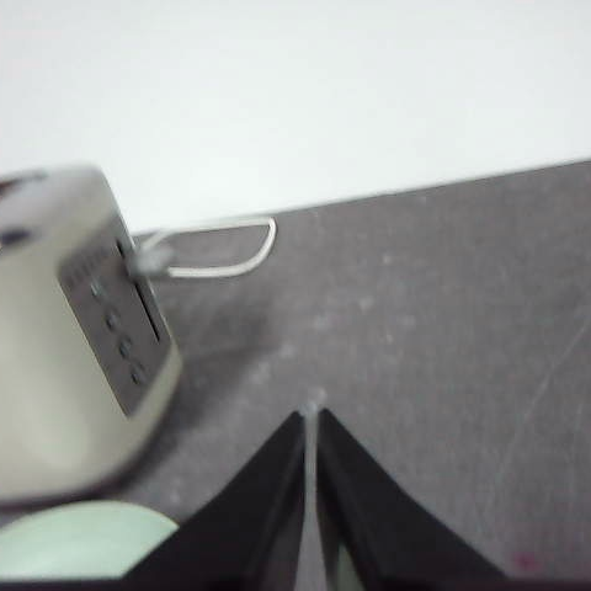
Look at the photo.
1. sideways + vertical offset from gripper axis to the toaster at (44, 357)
The gripper should go 14.5cm left and 7.2cm down.
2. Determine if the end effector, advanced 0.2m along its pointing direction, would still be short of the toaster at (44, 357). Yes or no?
No.
